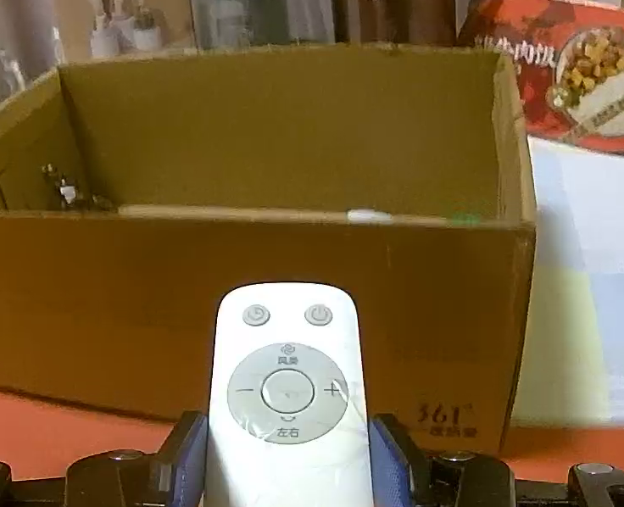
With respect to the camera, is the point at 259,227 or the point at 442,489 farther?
the point at 259,227

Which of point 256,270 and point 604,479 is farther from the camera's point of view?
point 256,270

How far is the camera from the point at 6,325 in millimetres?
305

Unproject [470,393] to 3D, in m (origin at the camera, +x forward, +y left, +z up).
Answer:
(0.262, -0.069, -0.060)

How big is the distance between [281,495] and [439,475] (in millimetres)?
33

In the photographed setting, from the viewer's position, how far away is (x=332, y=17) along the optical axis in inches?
22.55

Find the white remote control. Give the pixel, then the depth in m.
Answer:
(288, 435), 0.119 m

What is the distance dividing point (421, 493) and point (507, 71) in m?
0.305

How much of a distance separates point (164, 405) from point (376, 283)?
0.142 metres

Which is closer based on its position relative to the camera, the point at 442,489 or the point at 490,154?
the point at 442,489

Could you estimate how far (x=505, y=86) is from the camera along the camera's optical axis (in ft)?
1.101

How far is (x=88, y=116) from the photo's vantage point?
0.467 metres

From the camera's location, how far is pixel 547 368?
0.327 m

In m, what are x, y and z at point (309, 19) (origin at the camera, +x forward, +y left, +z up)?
(0.568, 0.001, 0.221)

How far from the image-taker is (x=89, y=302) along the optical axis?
0.276 meters

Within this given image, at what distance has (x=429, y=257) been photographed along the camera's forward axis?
0.224 meters

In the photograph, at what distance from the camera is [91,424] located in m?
0.325

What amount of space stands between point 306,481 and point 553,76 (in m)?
0.506
